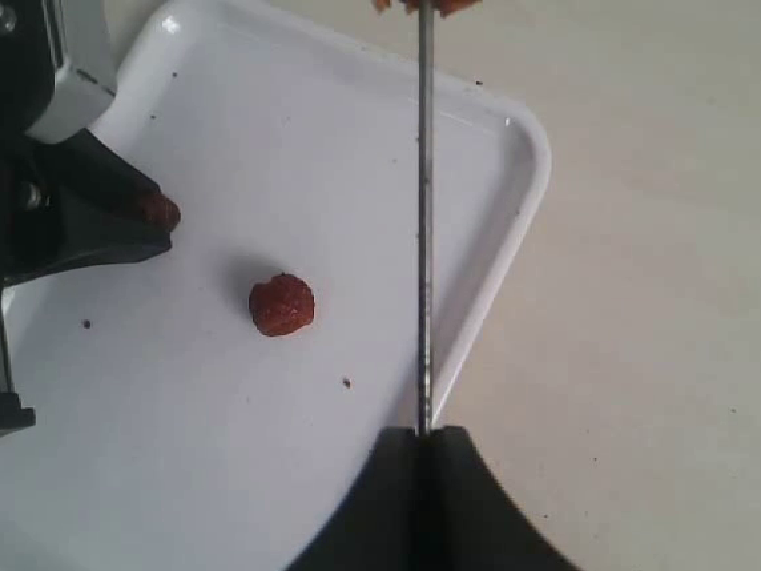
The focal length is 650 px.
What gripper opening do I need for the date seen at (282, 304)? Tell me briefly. The physical width of the date seen at (282, 304) comes out to 2.4 centimetres.
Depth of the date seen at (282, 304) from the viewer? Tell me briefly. The depth of the date seen at (282, 304) is 24.9 centimetres.
